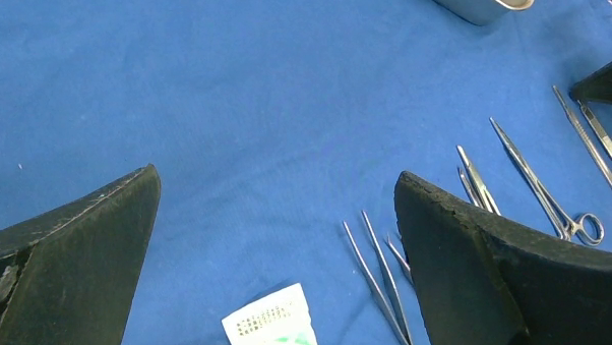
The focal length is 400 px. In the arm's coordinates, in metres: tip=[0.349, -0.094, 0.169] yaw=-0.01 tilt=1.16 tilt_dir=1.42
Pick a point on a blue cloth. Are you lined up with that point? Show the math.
Blue cloth: at (181, 29)
Where the gripper would land, going straight down: (215, 209)
Error right in the image: about -0.033 m
Error up in the image: about 0.139 m
Image right, in the arm's axes = (cos(yaw), sin(yaw)) = (cos(-0.01), sin(-0.01)) = (1.000, -0.010)
Image up, in the arm's axes = (-sin(yaw), cos(yaw)) = (0.010, 1.000)
Move = error right * image right + error up * image up = -0.033 * (1.000, -0.010) + 0.139 * (0.010, 1.000) = (-0.032, 0.139) m
Goal = tip + move = (0.349, -0.094) + (-0.032, 0.139) = (0.317, 0.045) m
Distance to move = sqrt((-0.032)^2 + 0.139^2) = 0.143 m
Lined up (within 0.02 m)? 0.143 >= 0.02, so no
